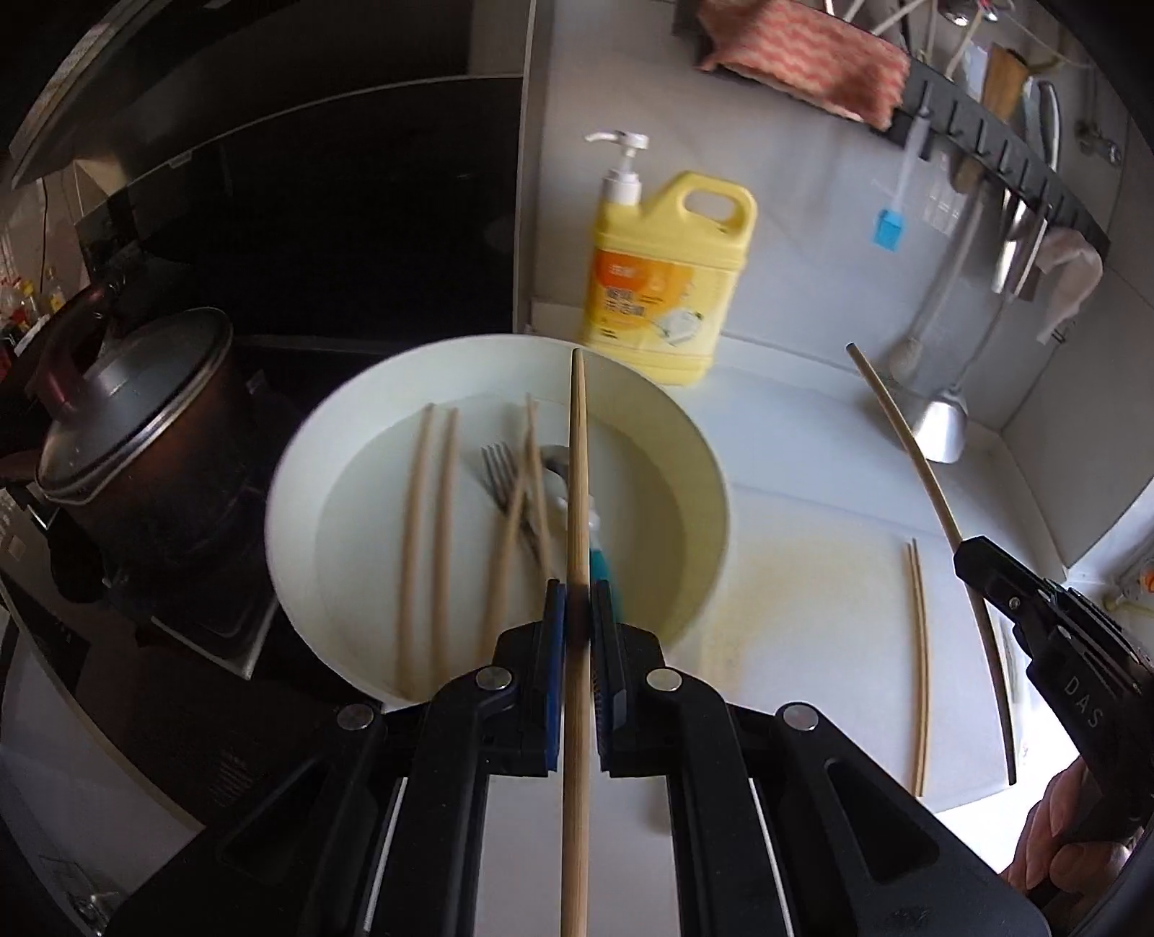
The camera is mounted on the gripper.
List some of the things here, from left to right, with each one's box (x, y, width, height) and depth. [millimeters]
- metal fork: [481, 441, 59, 123], 324 mm
- spoon with teal handle: [540, 445, 78, 175], 322 mm
- yellow detergent bottle: [582, 131, 175, 253], 346 mm
- white cutting board: [670, 487, 335, 322], 285 mm
- metal ladle: [911, 293, 102, 170], 400 mm

